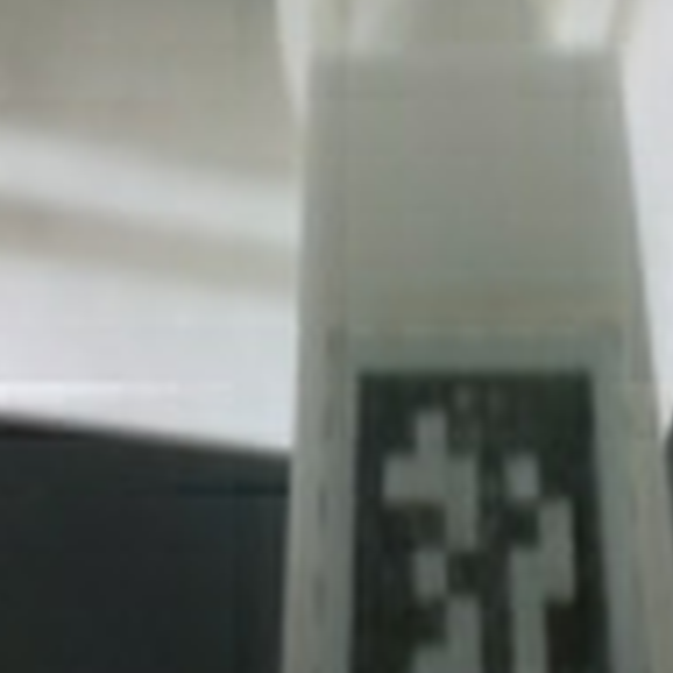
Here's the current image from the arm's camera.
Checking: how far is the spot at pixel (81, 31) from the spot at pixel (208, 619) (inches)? 4.2 in
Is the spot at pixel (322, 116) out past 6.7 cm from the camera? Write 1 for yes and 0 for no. 1
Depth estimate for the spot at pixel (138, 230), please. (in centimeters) 16.2 cm
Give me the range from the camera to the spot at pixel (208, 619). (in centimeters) 25.4 cm
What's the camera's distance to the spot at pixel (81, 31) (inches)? 6.6 in
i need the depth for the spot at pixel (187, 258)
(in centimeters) 16.4 cm
